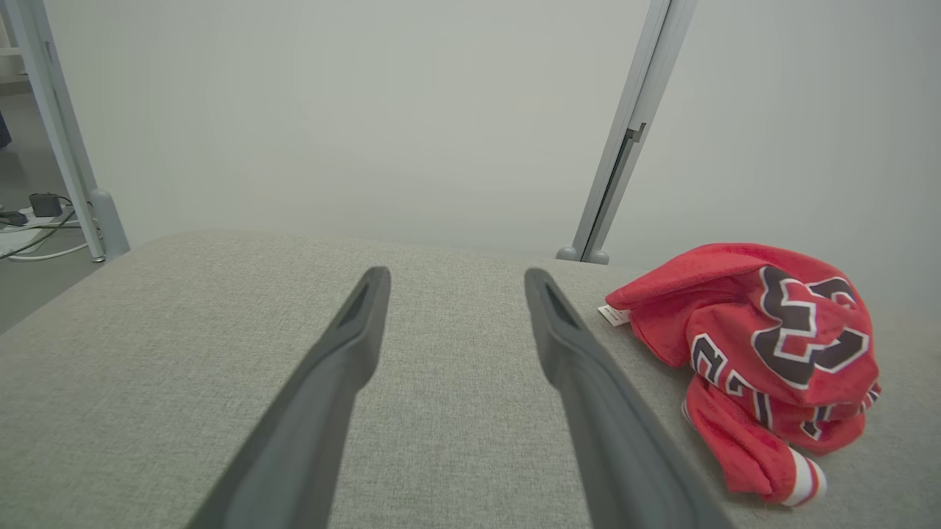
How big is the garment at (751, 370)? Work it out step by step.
Physical size ≈ 12.3 cm
Edges: (684, 414), (861, 299)
Size in pixels = √((861 - 684)² + (414 - 299)²) = 211 px
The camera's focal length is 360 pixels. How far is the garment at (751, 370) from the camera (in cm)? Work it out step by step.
Depth = focal length · physical size / size in pixels = 360 · 12.3 / 211 = 21.0 cm
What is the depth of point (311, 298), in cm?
31.2
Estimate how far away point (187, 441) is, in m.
0.194
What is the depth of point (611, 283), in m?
0.402
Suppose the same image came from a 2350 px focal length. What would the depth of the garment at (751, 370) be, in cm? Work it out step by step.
Depth = focal length · physical size / size in pixels = 2350 · 12.3 / 211 = 137.0 cm
